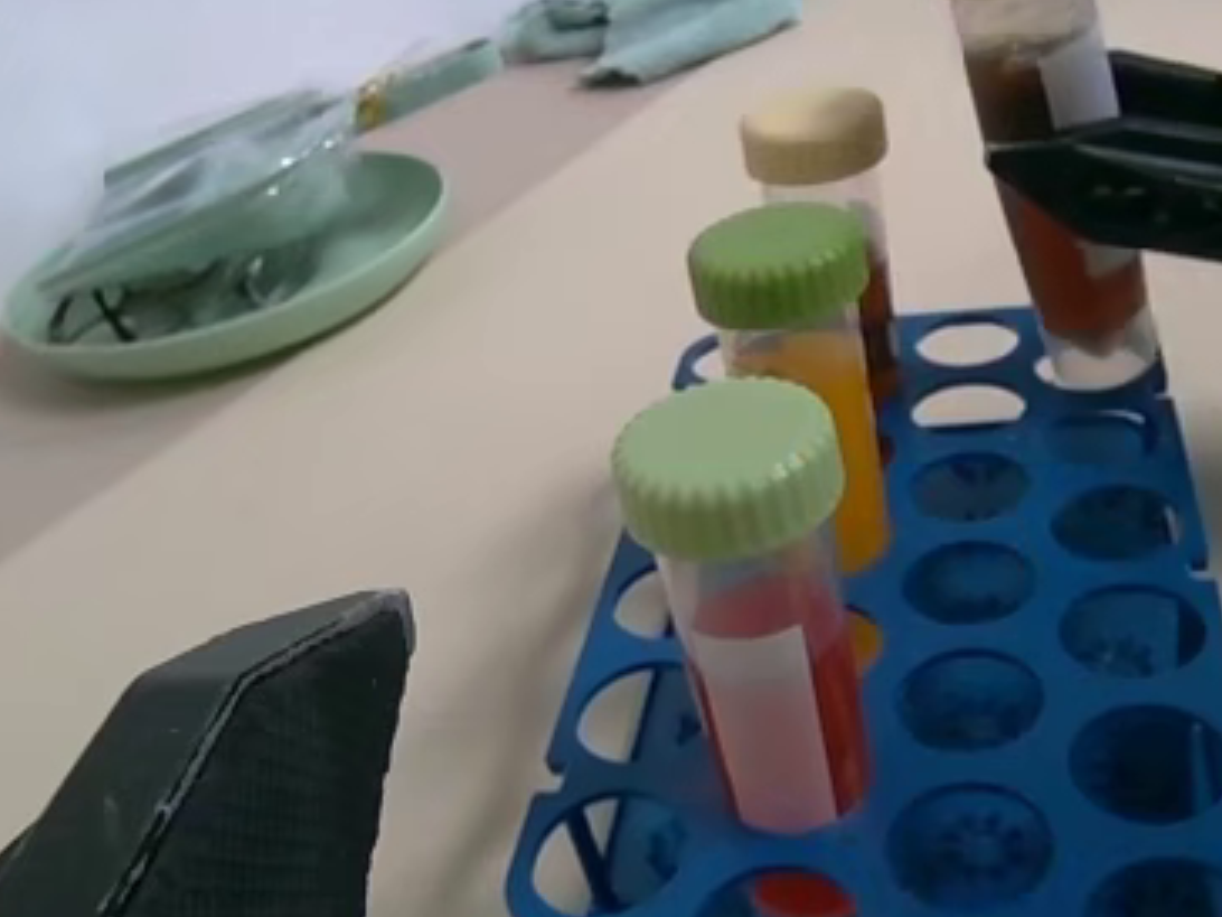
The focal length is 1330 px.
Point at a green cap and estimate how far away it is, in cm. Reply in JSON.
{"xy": [730, 468], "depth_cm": 19.1}
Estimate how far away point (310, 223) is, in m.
0.556
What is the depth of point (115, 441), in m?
0.503
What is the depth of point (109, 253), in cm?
53.3
